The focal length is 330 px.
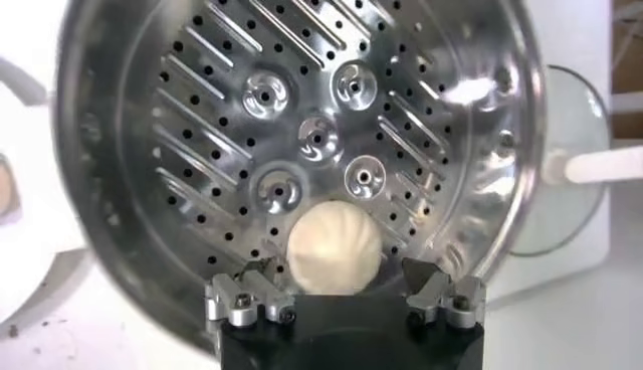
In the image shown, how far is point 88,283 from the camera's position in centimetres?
37.0

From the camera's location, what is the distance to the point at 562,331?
45.9 cm

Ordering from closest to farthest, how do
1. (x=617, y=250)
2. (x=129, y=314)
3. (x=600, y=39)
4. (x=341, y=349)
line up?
(x=341, y=349)
(x=129, y=314)
(x=600, y=39)
(x=617, y=250)

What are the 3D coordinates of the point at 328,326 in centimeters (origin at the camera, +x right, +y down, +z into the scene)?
(0.1, 5.8, 14.2)

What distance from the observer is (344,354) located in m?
0.124

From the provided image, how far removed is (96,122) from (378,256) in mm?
205

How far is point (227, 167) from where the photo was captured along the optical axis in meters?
0.251

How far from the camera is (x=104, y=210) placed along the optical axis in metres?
0.184

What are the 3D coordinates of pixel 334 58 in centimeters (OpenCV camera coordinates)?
(0.7, -10.1, 25.9)

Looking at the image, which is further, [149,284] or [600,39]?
[600,39]

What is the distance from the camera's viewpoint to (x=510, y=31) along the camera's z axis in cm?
22.8

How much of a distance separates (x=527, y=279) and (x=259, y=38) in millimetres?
559

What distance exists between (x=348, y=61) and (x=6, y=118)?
0.707ft

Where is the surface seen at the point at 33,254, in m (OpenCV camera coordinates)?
(-0.299, 0.067, 0.338)

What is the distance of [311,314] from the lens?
15.0 centimetres

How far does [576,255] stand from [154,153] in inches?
26.47

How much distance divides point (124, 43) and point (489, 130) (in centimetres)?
27.0

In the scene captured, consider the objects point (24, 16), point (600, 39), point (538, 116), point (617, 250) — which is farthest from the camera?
point (617, 250)

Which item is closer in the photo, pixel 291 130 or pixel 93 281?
pixel 291 130

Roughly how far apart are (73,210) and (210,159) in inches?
3.88

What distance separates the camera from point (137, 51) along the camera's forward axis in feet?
0.691

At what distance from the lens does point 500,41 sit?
240 millimetres
